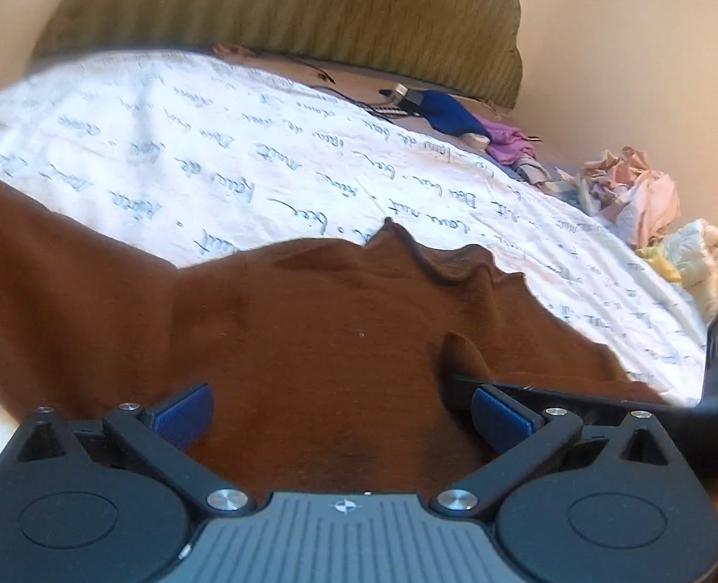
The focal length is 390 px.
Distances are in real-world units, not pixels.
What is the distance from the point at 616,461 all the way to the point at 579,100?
88.52 inches

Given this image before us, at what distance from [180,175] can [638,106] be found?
2183 mm

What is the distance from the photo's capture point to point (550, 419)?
9.5 cm

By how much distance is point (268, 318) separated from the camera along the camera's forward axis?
21.1cm

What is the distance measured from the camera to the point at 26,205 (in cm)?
16.9

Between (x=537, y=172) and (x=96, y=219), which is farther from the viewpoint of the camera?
(x=537, y=172)

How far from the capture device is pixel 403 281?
28.4 centimetres

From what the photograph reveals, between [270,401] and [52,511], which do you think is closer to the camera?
[52,511]

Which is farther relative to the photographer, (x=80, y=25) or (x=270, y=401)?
(x=80, y=25)

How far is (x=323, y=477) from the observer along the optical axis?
0.528 feet

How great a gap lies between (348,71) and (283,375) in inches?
41.85

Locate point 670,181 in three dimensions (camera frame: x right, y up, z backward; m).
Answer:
(0.881, 0.311, -0.810)

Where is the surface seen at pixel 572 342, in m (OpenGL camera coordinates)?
(0.201, -0.047, -0.328)

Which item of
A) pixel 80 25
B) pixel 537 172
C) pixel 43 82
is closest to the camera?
pixel 43 82

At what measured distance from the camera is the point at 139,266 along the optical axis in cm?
17.8

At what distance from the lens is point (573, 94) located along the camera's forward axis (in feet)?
5.57

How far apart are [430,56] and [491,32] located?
1.281 feet

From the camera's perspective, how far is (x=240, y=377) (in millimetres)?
177

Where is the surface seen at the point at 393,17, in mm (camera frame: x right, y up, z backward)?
(113, 844, -987)

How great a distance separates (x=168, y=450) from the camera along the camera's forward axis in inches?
2.85

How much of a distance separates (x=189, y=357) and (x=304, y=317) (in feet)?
0.24

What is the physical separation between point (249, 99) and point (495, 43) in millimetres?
1511

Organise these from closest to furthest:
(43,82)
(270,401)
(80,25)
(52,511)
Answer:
(52,511), (270,401), (43,82), (80,25)
